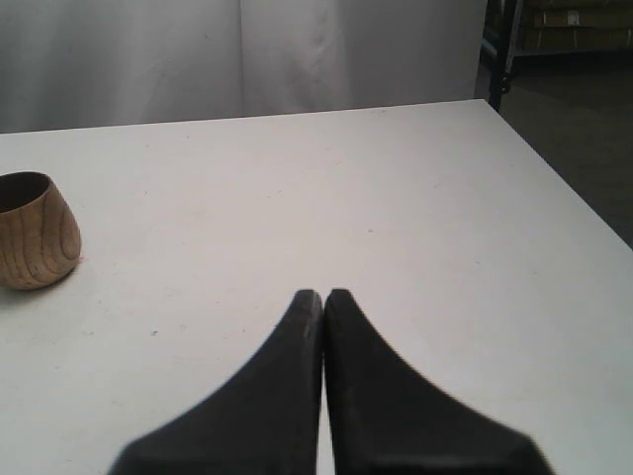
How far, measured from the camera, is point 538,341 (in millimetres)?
337

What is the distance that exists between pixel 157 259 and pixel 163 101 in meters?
0.517

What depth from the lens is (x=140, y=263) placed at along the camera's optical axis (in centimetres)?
42.0

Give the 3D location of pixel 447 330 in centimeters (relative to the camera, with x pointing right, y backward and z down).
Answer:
(9.4, -34.8, 8.0)

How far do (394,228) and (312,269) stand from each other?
9.4cm

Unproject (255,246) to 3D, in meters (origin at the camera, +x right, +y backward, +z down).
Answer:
(-0.053, -0.434, 0.026)

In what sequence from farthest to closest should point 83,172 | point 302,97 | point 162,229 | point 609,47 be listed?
point 609,47, point 302,97, point 83,172, point 162,229

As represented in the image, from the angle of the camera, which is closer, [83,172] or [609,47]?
[83,172]

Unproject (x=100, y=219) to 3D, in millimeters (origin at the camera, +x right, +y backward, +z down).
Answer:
(-209, -477, 1)

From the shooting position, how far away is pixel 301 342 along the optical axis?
0.090 metres

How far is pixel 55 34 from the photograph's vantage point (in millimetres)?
806

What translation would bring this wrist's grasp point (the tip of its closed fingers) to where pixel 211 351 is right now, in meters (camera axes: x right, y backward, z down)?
(-0.074, -0.219, 0.059)

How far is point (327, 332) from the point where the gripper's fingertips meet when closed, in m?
0.022

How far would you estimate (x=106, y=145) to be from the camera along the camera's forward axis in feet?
2.008

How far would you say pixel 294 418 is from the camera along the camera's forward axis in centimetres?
6.4

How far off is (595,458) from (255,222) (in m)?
0.316

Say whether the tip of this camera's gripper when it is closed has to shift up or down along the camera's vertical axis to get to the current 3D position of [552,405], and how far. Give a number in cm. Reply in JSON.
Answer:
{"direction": "down", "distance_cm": 7.9}

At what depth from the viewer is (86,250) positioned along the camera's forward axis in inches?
17.17

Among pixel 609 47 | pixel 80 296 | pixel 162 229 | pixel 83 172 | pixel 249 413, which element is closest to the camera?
pixel 249 413

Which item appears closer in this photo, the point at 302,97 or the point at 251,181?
the point at 251,181

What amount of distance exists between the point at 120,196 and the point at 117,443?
0.286 metres

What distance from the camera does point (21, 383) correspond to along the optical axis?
0.322 metres

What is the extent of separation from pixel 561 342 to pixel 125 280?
332mm

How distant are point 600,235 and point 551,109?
2.144 metres

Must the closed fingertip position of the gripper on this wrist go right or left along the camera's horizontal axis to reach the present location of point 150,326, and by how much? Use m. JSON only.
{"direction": "left", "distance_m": 0.123}

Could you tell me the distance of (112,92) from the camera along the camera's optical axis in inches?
33.81
